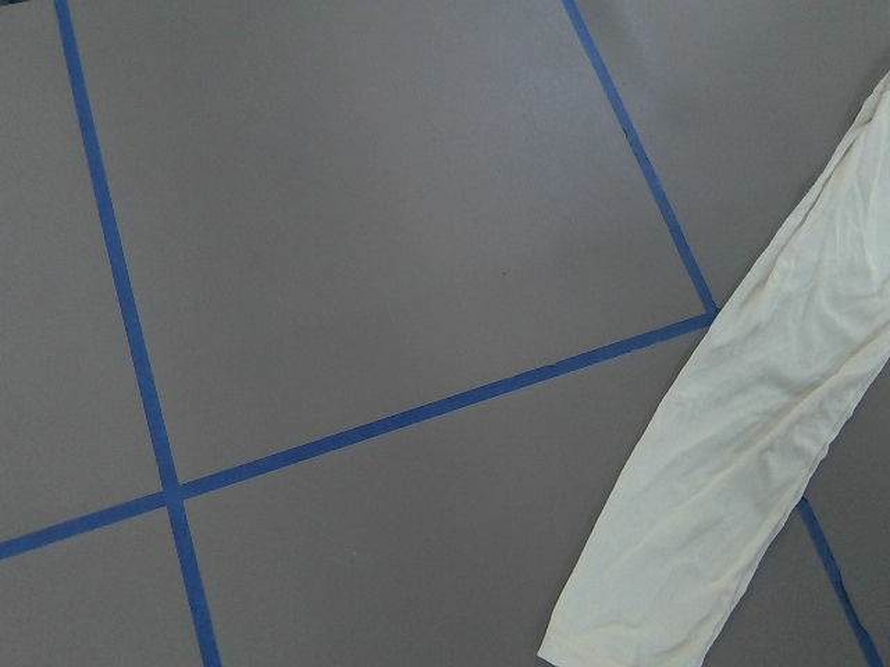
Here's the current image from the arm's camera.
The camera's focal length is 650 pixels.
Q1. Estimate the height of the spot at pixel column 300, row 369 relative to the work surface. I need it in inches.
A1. Its height is 0.0 inches.

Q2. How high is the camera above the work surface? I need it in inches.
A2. It's 17.1 inches up.

